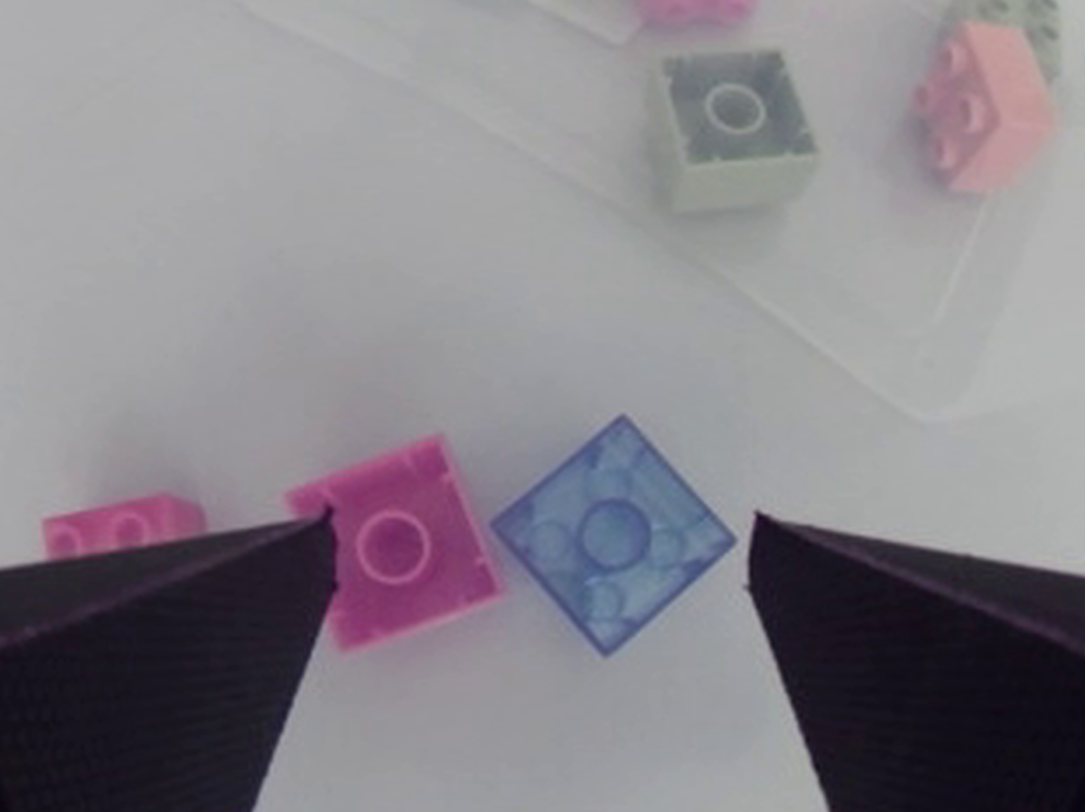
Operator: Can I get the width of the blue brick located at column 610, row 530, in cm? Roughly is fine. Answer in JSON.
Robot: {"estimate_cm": 3}
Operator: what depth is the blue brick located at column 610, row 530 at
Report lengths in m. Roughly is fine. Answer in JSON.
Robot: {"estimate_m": 0.14}
